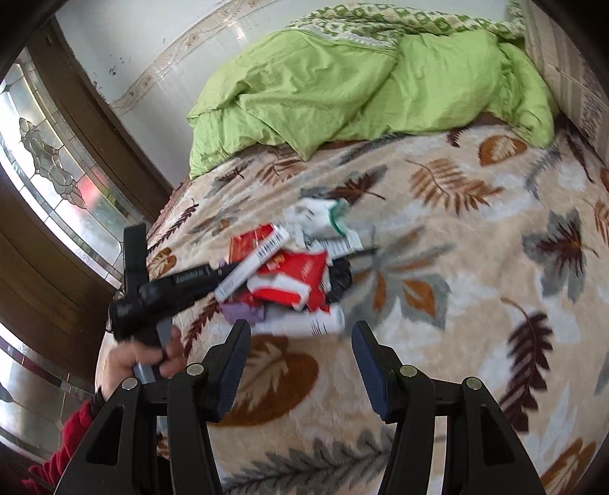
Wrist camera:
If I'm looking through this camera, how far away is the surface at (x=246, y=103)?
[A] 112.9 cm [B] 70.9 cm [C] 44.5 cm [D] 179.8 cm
C
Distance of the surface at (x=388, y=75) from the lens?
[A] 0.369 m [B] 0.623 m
A
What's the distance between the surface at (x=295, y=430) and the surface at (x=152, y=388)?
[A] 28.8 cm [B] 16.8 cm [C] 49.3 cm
B
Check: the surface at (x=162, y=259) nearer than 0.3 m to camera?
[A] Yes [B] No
B
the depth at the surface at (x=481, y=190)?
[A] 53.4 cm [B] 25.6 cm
B
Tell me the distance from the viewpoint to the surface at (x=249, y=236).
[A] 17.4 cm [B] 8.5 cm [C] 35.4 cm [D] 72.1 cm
C
